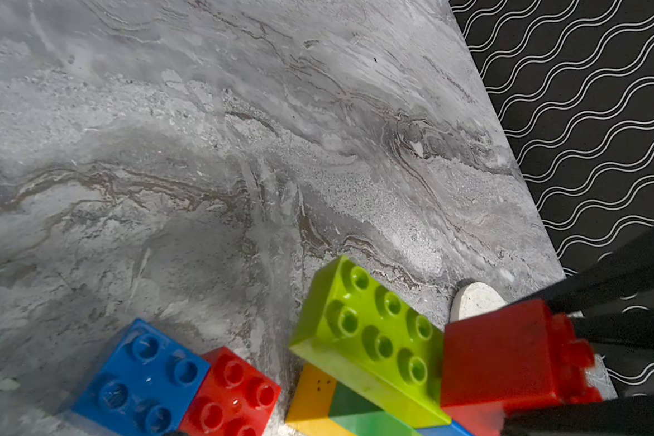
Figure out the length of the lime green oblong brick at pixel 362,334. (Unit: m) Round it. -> Around 0.06 metres
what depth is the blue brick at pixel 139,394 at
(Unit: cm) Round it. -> Around 13 centimetres
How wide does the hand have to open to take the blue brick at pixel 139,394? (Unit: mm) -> Around 31 millimetres
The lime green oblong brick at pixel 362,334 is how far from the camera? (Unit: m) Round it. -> Around 0.13 metres
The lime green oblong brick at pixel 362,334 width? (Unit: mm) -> Around 35 millimetres
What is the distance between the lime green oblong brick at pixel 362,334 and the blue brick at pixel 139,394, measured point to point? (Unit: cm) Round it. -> Around 8 centimetres
